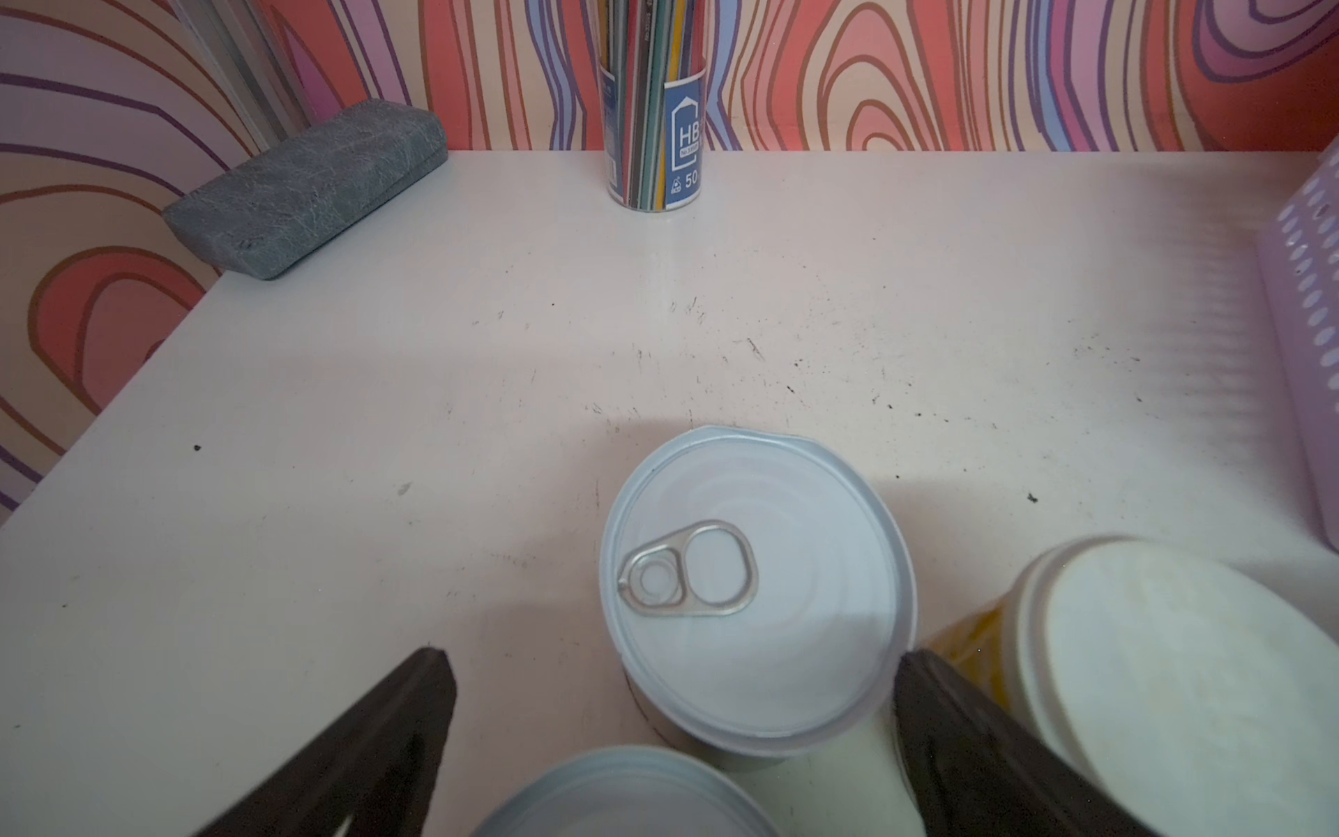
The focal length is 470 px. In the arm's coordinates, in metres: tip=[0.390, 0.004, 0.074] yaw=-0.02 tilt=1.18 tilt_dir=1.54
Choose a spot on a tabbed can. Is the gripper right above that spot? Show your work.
Tabbed can: at (753, 585)
Where the gripper would land: (671, 683)
Gap right in the image ≈ 0.020 m
Gap up in the image ≈ 0.019 m
Image right, in the arm's axes = (cos(yaw), sin(yaw)) = (cos(-0.02), sin(-0.02)) = (1.000, -0.020)
Image up, in the arm's axes = (-sin(yaw), cos(yaw)) = (0.020, 1.000)
Move = gap right × image right + gap up × image up = 0.020 × (1.000, -0.020) + 0.019 × (0.020, 1.000) = (0.020, 0.019) m
New position = tip + move = (0.390, 0.004) + (0.020, 0.019) = (0.410, 0.023) m
Distance to move = √(0.020² + 0.019²) = 0.028 m
Lined up (within 0.02 m)? 0.028 ≥ 0.02, so no
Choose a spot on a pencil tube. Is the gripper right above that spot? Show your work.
Pencil tube: at (656, 146)
Where the gripper would land: (671, 683)
Gap right in the image ≈ -0.007 m
Gap up in the image ≈ 0.275 m
Image right, in the arm's axes = (cos(yaw), sin(yaw)) = (cos(-0.02), sin(-0.02)) = (1.000, -0.020)
Image up, in the arm's axes = (-sin(yaw), cos(yaw)) = (0.020, 1.000)
Move = gap right × image right + gap up × image up = -0.007 × (1.000, -0.020) + 0.275 × (0.020, 1.000) = (-0.001, 0.275) m
New position = tip + move = (0.390, 0.004) + (-0.001, 0.275) = (0.389, 0.279) m
Distance to move = √((-0.001)² + 0.275²) = 0.275 m
Lined up (within 0.02 m)? 0.275 ≥ 0.02, so no
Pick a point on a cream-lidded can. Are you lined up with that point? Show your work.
Cream-lidded can: at (1158, 667)
Where the gripper would land: (671, 683)
Gap right in the image ≈ 0.093 m
Gap up in the image ≈ -0.001 m
Image right, in the arm's axes = (cos(yaw), sin(yaw)) = (cos(-0.02), sin(-0.02)) = (1.000, -0.020)
Image up, in the arm's axes = (-sin(yaw), cos(yaw)) = (0.020, 1.000)
Move = gap right × image right + gap up × image up = 0.093 × (1.000, -0.020) + (-0.001) × (0.020, 1.000) = (0.093, -0.003) m
New position = tip + move = (0.390, 0.004) + (0.093, -0.003) = (0.483, 0.001) m
Distance to move = √(0.093² + (-0.003)²) = 0.093 m
Lined up (within 0.02 m)? 0.093 ≥ 0.02, so no
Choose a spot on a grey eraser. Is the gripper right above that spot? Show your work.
Grey eraser: at (303, 187)
Where the gripper would land: (671, 683)
Gap right in the image ≈ -0.219 m
Gap up in the image ≈ 0.256 m
Image right, in the arm's axes = (cos(yaw), sin(yaw)) = (cos(-0.02), sin(-0.02)) = (1.000, -0.020)
Image up, in the arm's axes = (-sin(yaw), cos(yaw)) = (0.020, 1.000)
Move = gap right × image right + gap up × image up = -0.219 × (1.000, -0.020) + 0.256 × (0.020, 1.000) = (-0.214, 0.260) m
New position = tip + move = (0.390, 0.004) + (-0.214, 0.260) = (0.176, 0.264) m
Distance to move = √((-0.214)² + 0.260²) = 0.337 m
Lined up (within 0.02 m)? 0.337 ≥ 0.02, so no
